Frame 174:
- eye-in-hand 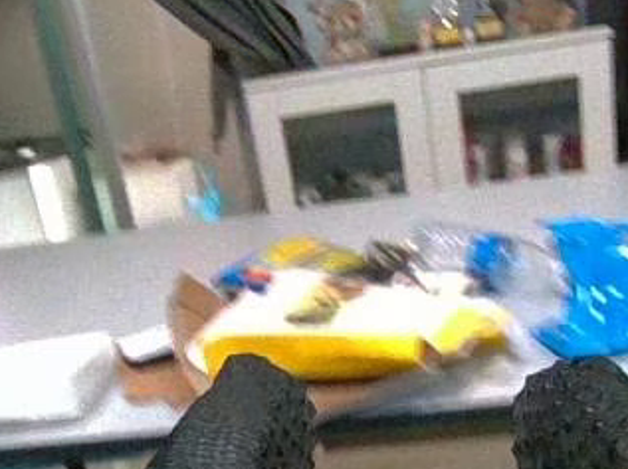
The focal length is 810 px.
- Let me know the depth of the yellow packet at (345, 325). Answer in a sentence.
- That's 19.4 in.
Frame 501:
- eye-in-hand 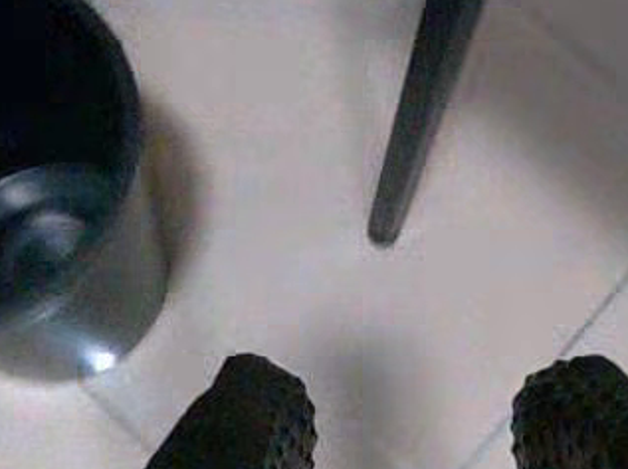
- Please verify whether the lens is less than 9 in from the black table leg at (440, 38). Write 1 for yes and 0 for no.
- 0
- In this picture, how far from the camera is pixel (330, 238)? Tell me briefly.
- Around 27.0 in.
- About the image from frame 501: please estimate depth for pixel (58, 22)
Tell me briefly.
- About 21.2 in.
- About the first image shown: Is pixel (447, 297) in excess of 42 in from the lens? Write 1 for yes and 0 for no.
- 0
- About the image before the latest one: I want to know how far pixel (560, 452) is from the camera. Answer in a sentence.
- That's 3.5 in.
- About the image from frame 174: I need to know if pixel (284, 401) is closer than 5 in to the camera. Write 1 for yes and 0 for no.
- 1
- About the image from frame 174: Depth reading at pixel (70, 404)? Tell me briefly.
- 21.4 in or so.
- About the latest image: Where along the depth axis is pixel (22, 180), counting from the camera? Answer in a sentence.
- It's about 27.7 in away.
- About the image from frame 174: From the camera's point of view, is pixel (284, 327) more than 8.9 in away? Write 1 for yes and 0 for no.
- 1
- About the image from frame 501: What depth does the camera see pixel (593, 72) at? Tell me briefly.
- Somewhere near 29.3 in.
